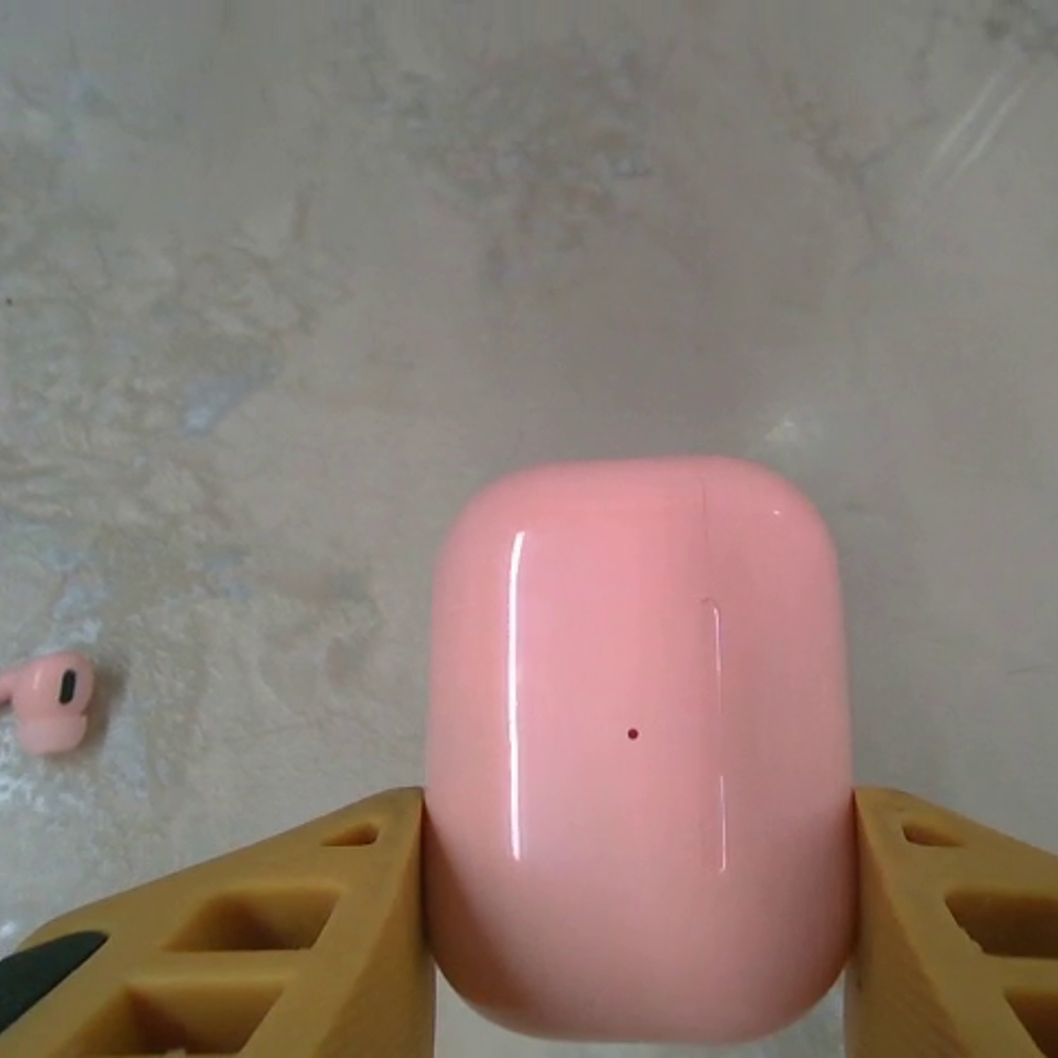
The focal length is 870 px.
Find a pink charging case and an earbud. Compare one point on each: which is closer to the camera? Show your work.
Pink charging case: at (640, 865), depth: about 8.0 cm
Earbud: at (49, 693), depth: about 19.0 cm
Comparison: 8.0 < 19.0
Closer to the camera: pink charging case
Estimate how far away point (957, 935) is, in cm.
6.5
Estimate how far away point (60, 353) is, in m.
0.237
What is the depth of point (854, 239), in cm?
34.7
